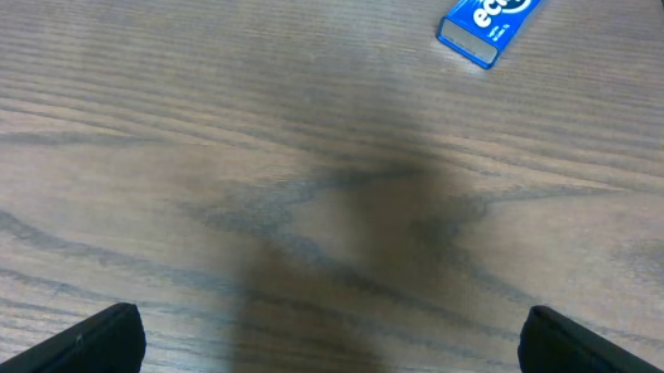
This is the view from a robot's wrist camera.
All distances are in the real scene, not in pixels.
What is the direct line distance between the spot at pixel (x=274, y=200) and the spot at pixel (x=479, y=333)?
Going straight from the spot at pixel (x=274, y=200) to the spot at pixel (x=479, y=333) covers 0.117 metres.

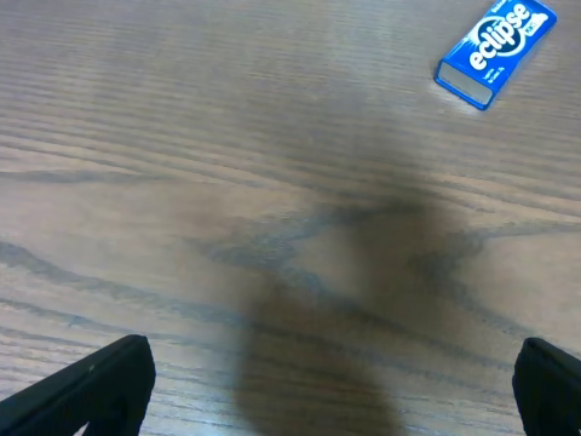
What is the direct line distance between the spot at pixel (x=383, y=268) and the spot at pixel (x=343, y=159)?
Going straight from the spot at pixel (x=383, y=268) to the spot at pixel (x=343, y=159) covers 0.068 metres.

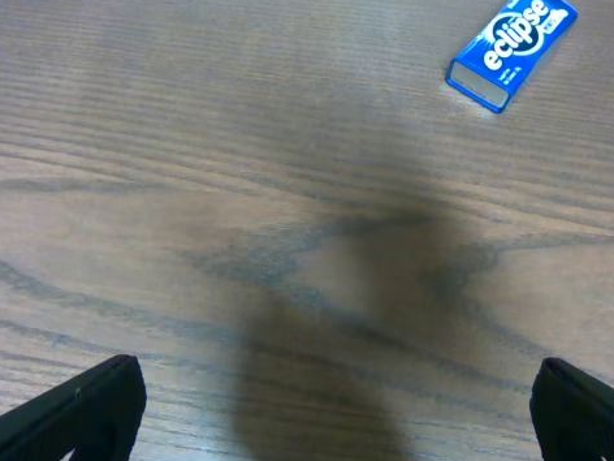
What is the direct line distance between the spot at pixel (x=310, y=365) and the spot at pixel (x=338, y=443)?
Going straight from the spot at pixel (x=310, y=365) to the spot at pixel (x=338, y=443) covers 0.035 metres.

